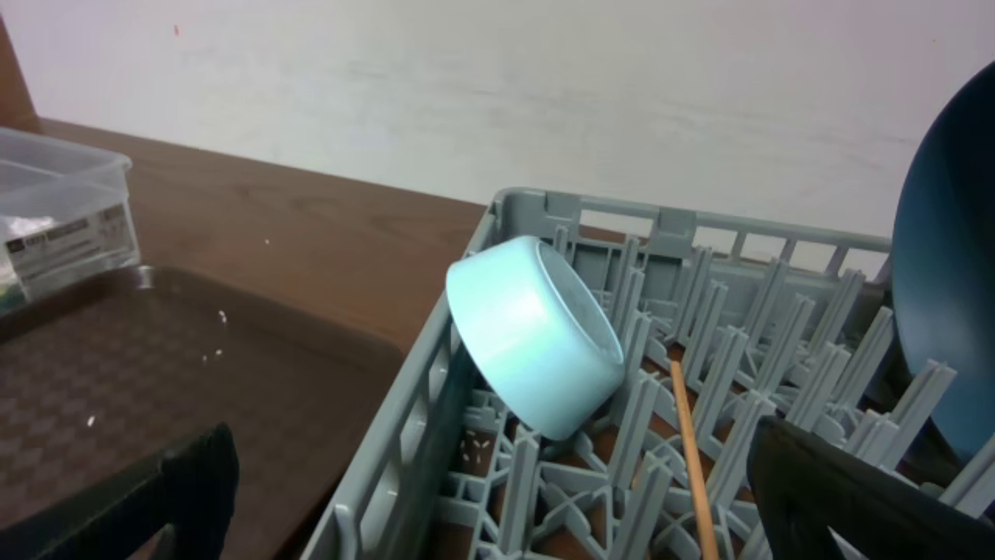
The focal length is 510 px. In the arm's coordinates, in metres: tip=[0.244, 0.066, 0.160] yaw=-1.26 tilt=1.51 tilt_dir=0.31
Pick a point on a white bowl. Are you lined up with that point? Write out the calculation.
White bowl: at (540, 341)
Spot straight below the gripper: below the image
Offset right in the image ≈ 0.025 m
Offset up in the image ≈ 0.129 m
Image right, in the arm's axes = (cos(yaw), sin(yaw)) = (cos(-1.26), sin(-1.26)) = (0.306, -0.952)
Image up, in the arm's axes = (-sin(yaw), cos(yaw)) = (0.952, 0.306)
Move = offset right × image right + offset up × image up = 0.025 × (0.306, -0.952) + 0.129 × (0.952, 0.306) = (0.130, 0.016) m
Goal = tip + move = (0.244, 0.066) + (0.130, 0.016) = (0.374, 0.082) m
Distance to move = √(0.130² + 0.016²) = 0.131 m
Lined up (within 0.02 m)? 0.131 ≥ 0.02, so no
